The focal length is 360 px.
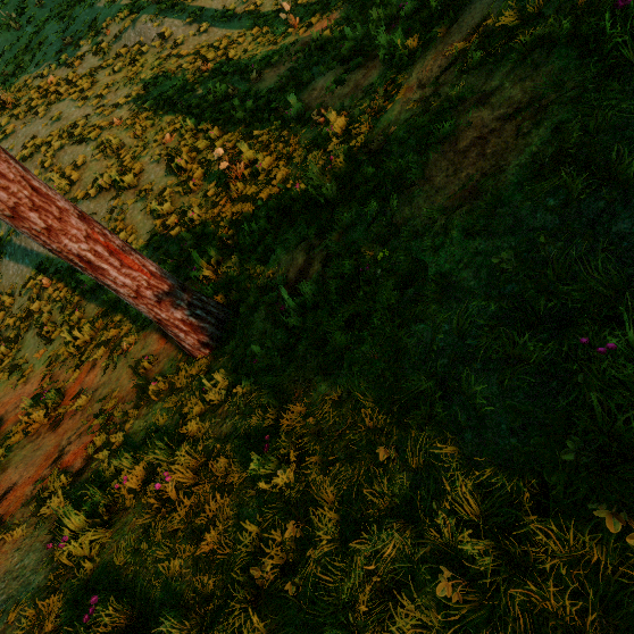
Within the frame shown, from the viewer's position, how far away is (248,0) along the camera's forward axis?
1356 centimetres

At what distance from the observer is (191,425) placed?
14.1 ft

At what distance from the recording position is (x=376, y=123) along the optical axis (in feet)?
16.6

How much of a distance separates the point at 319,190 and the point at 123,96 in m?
11.7

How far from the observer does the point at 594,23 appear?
96.8 inches

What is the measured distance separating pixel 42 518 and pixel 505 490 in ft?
17.1

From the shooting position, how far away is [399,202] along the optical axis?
370 cm

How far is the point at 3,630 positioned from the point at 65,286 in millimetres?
7775

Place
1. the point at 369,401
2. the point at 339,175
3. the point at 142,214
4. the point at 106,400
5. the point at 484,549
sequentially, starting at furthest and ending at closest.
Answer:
the point at 142,214 > the point at 106,400 > the point at 339,175 > the point at 369,401 > the point at 484,549

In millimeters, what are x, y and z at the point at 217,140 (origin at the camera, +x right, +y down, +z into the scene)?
(-2609, -4666, 9657)

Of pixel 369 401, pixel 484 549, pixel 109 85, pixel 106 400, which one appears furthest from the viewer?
pixel 109 85

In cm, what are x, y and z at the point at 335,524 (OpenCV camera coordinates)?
(13, 139, 245)

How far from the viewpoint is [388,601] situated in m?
1.99

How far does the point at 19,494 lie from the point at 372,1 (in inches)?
476

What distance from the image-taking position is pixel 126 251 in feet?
15.3

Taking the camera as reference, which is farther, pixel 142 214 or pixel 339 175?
pixel 142 214

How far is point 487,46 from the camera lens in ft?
11.4

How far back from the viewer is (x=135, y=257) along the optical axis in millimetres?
4735

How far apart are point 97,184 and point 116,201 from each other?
3.07 ft

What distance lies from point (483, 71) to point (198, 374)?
16.1 ft

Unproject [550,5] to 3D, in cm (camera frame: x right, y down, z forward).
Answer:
(201, -268, 302)

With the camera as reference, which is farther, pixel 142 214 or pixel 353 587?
pixel 142 214

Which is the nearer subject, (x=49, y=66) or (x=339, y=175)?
(x=339, y=175)
